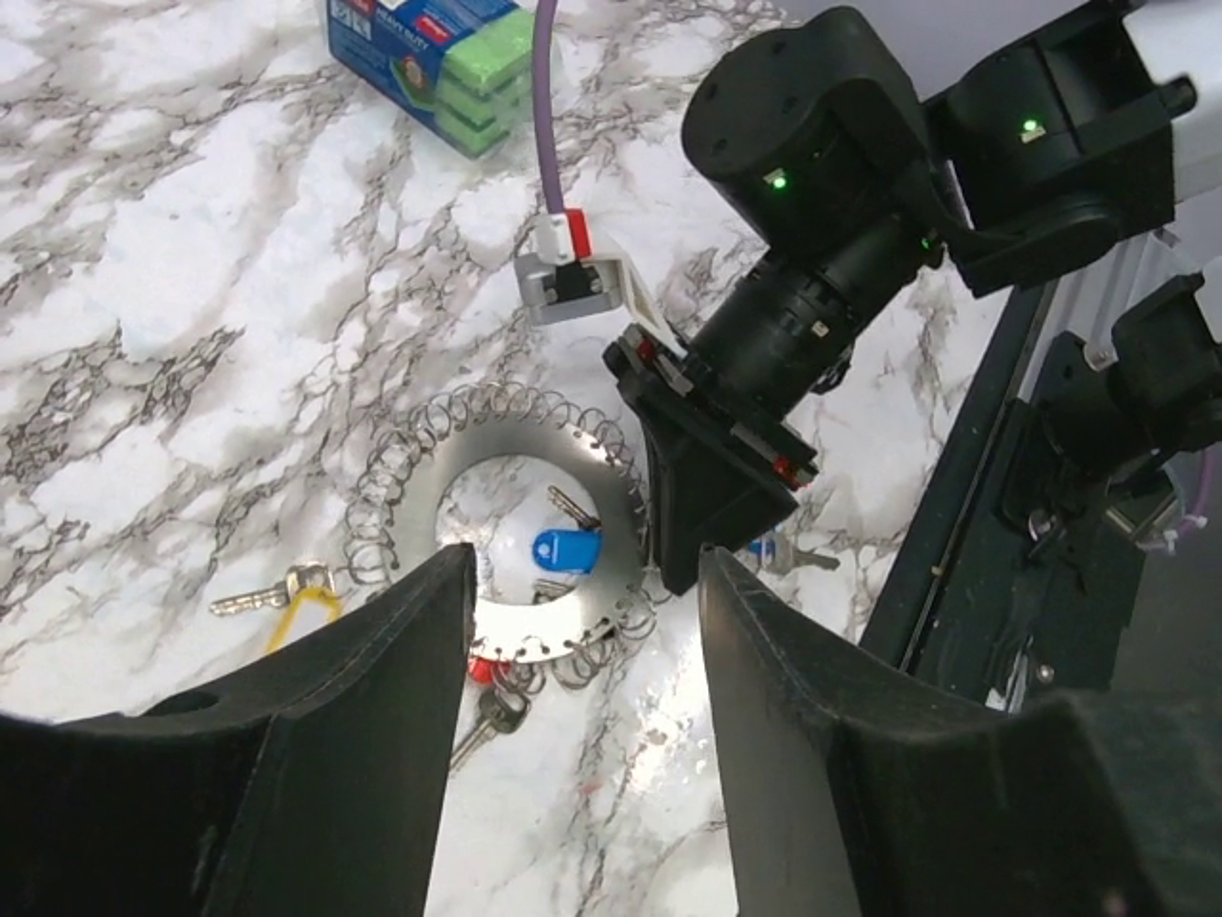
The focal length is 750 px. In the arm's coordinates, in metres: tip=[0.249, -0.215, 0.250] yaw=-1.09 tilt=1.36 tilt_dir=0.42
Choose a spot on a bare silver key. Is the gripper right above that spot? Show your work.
Bare silver key: pixel (499, 717)
Going straight down, the gripper lands at: (464, 726)
Gap right in the picture ≈ 0.016 m
Gap up in the picture ≈ 0.004 m
Picture right, in the arm's axes = (cos(yaw), sin(yaw)) = (cos(-1.09), sin(-1.09)) = (0.462, -0.887)
Picture up, in the arm's axes = (-sin(yaw), cos(yaw)) = (0.887, 0.462)
Move = gap right × picture right + gap up × picture up = 0.016 × (0.462, -0.887) + 0.004 × (0.887, 0.462) = (0.011, -0.012) m
Goal = tip + move = (0.249, -0.215) + (0.011, -0.012) = (0.260, -0.227) m
Distance to move = √(0.011² + (-0.012)²) = 0.016 m
Lined up (within 0.02 m)? 0.016 < 0.02, so yes
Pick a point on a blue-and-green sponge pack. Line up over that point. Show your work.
Blue-and-green sponge pack: pixel (451, 58)
Going straight down, the gripper lands at: (464, 726)
Gap right in the picture ≈ -0.048 m
Gap up in the picture ≈ 0.362 m
Picture right, in the arm's axes = (cos(yaw), sin(yaw)) = (cos(-1.09), sin(-1.09)) = (0.462, -0.887)
Picture up, in the arm's axes = (-sin(yaw), cos(yaw)) = (0.887, 0.462)
Move = gap right × picture right + gap up × picture up = -0.048 × (0.462, -0.887) + 0.362 × (0.887, 0.462) = (0.299, 0.210) m
Goal = tip + move = (0.249, -0.215) + (0.299, 0.210) = (0.548, -0.005) m
Distance to move = √(0.299² + 0.210²) = 0.365 m
Lined up already (within 0.02 m)? 0.365 ≥ 0.02, so no
